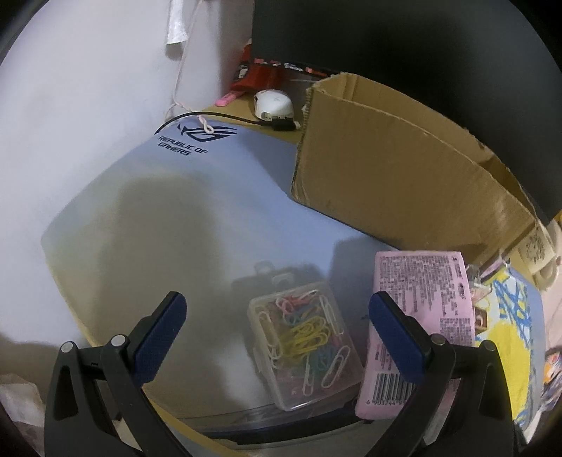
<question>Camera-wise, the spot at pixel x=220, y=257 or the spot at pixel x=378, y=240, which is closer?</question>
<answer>spot at pixel x=220, y=257</answer>
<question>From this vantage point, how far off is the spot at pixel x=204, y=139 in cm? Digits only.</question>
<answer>25.2</answer>
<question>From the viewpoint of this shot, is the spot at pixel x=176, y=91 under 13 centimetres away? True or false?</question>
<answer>False.</answer>
